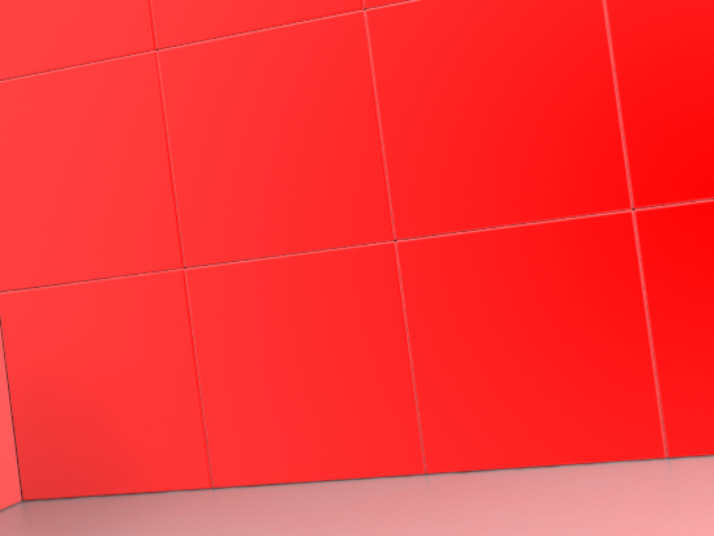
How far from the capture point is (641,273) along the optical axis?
2.31 m

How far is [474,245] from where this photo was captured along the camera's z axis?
2.41m

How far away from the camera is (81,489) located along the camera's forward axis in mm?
2732

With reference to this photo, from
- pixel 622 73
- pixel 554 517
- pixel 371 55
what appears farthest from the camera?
pixel 371 55

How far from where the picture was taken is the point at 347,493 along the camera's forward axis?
2394 millimetres

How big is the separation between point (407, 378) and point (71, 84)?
1041 millimetres

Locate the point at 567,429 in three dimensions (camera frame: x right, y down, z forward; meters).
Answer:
(0.43, 0.33, 2.38)

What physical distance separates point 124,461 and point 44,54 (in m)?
0.97

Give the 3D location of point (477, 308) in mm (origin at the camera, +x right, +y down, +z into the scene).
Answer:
(252, 84, 2417)

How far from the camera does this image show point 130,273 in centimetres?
266

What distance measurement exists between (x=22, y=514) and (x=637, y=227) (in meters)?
1.49

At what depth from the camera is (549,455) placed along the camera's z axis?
2.39 metres

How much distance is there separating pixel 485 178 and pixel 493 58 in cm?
25

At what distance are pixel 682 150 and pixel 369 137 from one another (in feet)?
2.12

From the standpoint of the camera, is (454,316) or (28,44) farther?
(28,44)

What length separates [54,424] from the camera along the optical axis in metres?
2.74

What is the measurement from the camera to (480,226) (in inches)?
94.7

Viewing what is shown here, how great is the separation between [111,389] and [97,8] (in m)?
0.88

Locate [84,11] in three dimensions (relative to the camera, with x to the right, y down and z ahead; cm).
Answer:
(-63, -60, 266)

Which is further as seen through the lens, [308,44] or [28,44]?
[28,44]

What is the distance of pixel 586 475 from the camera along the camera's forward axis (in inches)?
89.4

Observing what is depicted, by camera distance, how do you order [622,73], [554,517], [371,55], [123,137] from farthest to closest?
1. [123,137]
2. [371,55]
3. [622,73]
4. [554,517]

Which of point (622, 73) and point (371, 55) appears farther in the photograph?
point (371, 55)
